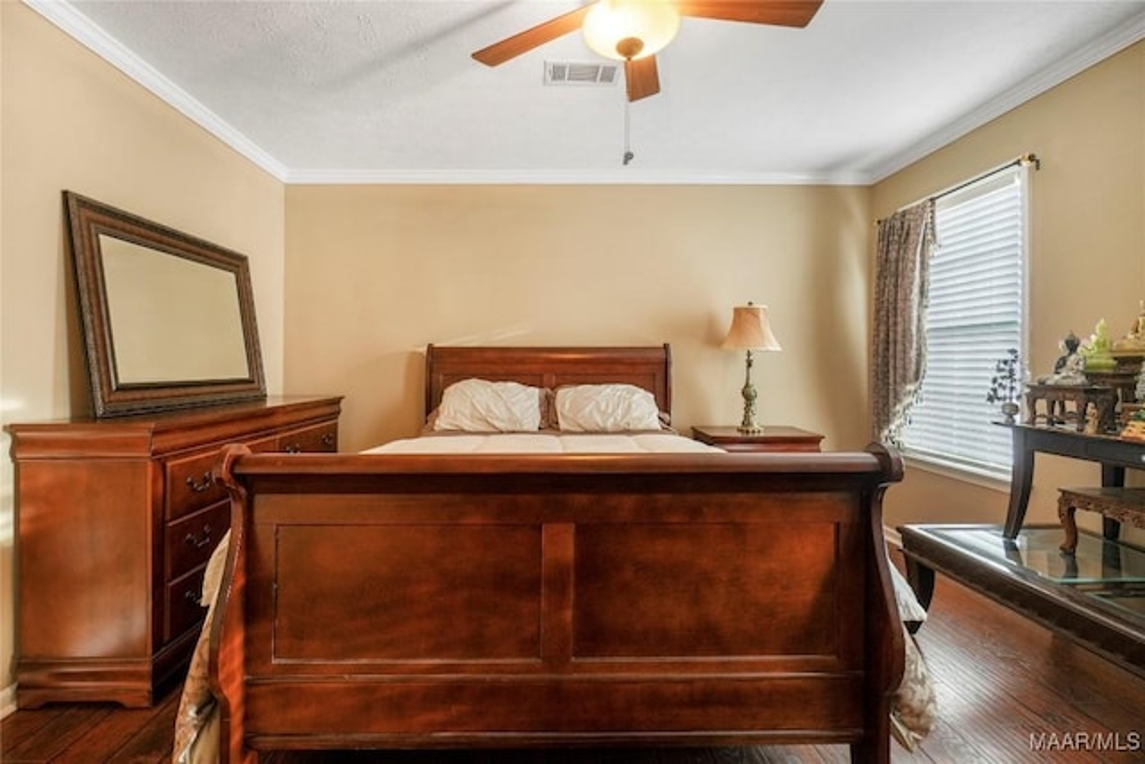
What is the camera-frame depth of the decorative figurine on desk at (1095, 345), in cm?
202.9
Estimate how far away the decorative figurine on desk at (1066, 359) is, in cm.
212.7
